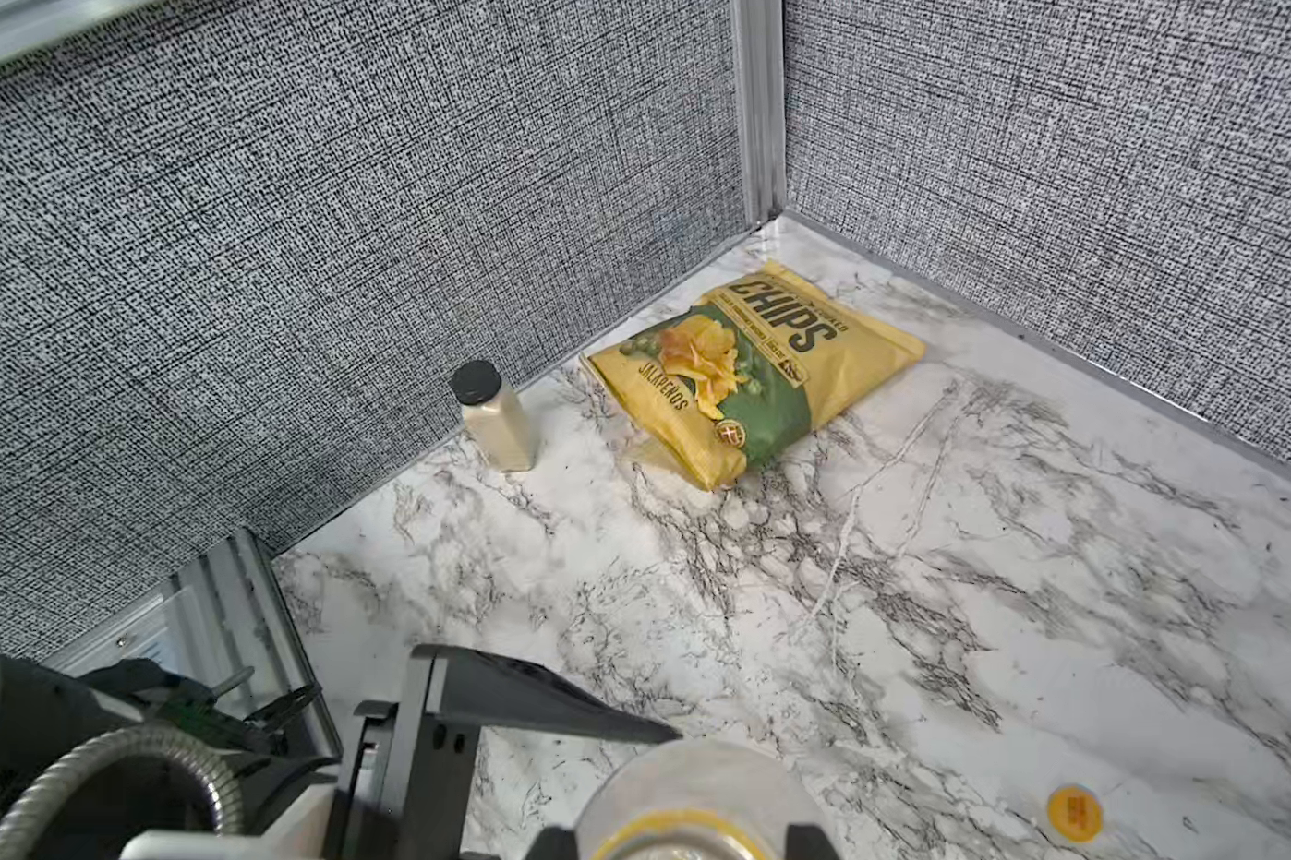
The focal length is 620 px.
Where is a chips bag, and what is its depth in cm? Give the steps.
Location: (744, 374)
Edge pixels: (717, 288), (803, 434)
Size in pixels = sqrt((803 - 717)**2 + (434 - 288)**2) = 169 px
Actual size ~ 16.1 cm
Distance = focal length * actual size / size in pixels = 620 * 16.1 / 169 = 59.1 cm
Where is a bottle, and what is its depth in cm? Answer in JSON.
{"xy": [498, 427], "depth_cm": 58.0}
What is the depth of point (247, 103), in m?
0.481
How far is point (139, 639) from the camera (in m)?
0.604
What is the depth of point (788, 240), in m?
0.771
